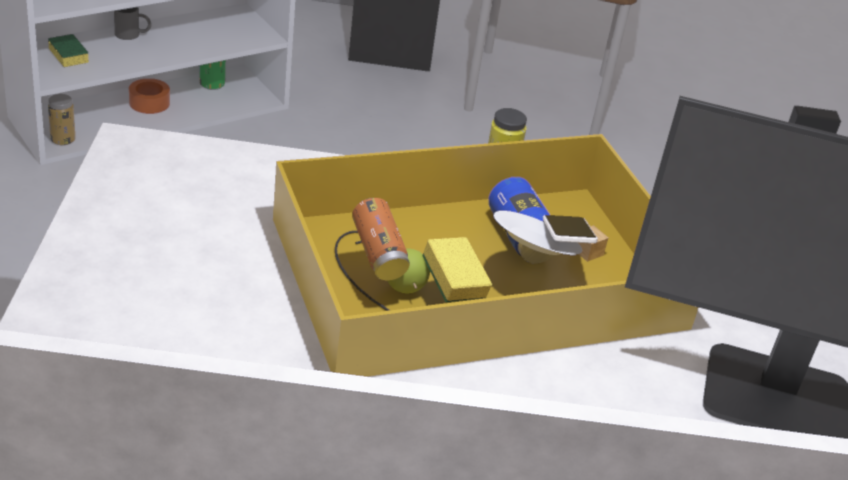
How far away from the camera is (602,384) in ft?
6.002

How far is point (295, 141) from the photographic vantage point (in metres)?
3.358

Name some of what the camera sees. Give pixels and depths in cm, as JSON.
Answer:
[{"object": "sponge", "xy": [456, 269], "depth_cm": 185.7}, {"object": "phone", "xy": [570, 229], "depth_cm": 192.0}]

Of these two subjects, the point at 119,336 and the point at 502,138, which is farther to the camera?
the point at 502,138

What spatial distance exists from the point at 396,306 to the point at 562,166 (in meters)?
0.469

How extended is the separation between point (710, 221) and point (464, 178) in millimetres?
545

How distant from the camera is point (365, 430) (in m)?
1.171

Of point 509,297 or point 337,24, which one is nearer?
point 509,297

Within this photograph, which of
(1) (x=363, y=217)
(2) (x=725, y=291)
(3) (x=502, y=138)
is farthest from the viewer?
(3) (x=502, y=138)

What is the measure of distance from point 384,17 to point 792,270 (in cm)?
216.5

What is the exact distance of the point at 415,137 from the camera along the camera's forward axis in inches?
135.83

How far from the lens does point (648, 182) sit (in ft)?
11.194

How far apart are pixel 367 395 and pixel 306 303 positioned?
75.2 cm

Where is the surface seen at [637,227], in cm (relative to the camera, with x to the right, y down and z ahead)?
(36.7, -2.2, 207.7)

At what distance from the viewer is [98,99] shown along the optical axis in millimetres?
3377

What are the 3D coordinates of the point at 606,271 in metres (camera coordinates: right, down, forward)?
(0.310, 0.053, 2.049)

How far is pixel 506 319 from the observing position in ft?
5.908

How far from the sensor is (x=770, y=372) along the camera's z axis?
1837mm
